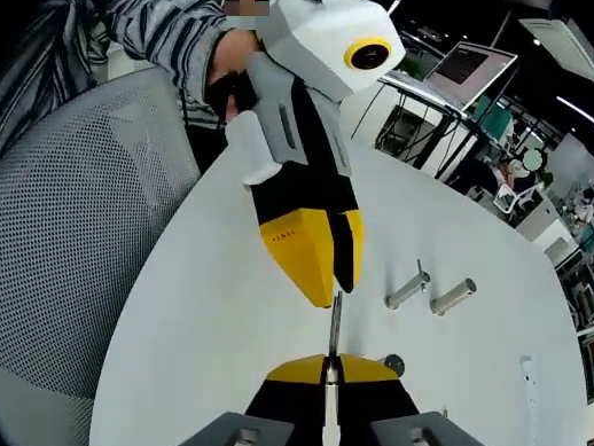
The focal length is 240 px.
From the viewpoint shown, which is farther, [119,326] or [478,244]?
[478,244]

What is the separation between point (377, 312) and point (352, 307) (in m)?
0.031

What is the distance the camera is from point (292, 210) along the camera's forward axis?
10.3 centimetres

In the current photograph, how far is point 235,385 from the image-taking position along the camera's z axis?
0.522 ft

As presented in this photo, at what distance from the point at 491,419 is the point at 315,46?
0.426m

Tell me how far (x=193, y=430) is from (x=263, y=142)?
0.665 feet

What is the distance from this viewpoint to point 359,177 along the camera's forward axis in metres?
0.414

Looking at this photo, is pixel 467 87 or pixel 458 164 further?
pixel 458 164

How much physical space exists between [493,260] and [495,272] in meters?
0.035

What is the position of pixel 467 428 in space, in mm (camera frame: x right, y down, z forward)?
(196, 237, 151)

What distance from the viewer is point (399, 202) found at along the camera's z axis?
1.313 ft

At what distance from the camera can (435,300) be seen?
264 mm

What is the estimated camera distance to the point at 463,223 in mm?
440

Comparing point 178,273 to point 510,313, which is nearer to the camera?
point 178,273

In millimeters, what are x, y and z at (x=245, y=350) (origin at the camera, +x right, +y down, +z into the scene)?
(-45, 106, 183)

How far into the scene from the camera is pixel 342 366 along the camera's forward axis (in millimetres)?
94

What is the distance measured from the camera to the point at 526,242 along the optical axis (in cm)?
55.2
